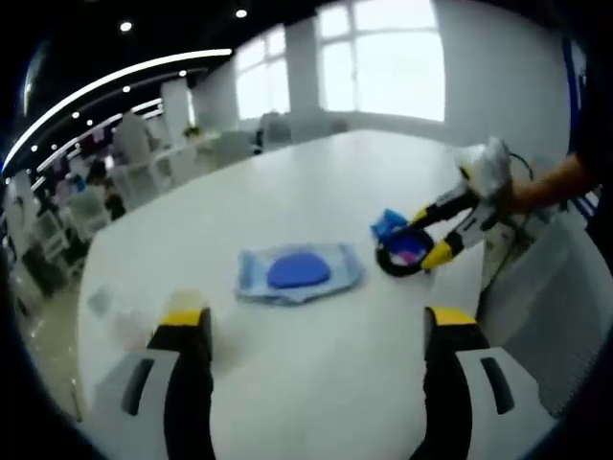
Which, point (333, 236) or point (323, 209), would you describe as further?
point (323, 209)

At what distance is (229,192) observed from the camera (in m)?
0.703

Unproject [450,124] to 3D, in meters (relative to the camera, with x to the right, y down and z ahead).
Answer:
(1.531, -1.134, 1.681)

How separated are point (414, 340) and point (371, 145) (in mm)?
1283

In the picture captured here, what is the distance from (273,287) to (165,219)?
1.726ft

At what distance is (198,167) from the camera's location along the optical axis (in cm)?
256.9

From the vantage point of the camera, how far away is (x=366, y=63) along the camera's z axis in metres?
1.901

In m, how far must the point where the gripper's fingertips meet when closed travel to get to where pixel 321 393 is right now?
0.160

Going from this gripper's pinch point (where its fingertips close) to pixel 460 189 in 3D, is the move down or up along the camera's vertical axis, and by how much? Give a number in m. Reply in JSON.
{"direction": "up", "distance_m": 0.106}

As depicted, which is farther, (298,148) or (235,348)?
(298,148)

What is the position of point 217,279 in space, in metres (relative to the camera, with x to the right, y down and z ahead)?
(-0.183, 0.102, 0.348)

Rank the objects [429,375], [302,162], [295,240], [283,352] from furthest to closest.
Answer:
1. [302,162]
2. [295,240]
3. [283,352]
4. [429,375]

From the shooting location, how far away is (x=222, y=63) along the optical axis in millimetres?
3377

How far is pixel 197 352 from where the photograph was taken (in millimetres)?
60

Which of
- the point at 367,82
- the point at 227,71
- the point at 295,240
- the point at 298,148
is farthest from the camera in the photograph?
the point at 227,71

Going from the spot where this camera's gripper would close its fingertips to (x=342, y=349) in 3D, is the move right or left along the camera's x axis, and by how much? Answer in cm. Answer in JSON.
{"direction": "right", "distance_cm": 4.1}

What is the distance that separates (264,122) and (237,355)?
265.4cm

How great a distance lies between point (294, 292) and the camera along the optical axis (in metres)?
0.310

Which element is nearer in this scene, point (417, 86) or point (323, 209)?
point (323, 209)

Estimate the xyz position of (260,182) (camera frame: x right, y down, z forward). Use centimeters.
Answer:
(-20.7, -16.6, 75.4)

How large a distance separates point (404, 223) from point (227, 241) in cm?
39.9

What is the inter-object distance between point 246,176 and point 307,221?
473 mm

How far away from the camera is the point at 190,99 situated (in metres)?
4.007

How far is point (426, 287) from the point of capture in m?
0.302

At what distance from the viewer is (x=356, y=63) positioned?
6.474ft

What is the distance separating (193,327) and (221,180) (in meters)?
0.867

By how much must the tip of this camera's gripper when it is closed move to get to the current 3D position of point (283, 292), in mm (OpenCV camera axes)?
(-46, 57, 186)
